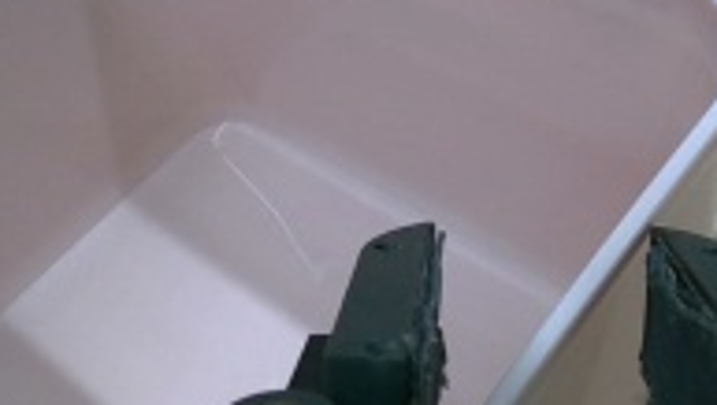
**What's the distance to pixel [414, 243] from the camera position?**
3.7 in

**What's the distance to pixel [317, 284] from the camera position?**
10.4 in

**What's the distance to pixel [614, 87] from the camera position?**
6.7 in

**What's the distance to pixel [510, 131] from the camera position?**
8.2 in

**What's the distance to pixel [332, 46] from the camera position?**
9.4 in

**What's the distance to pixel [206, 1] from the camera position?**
10.4 in

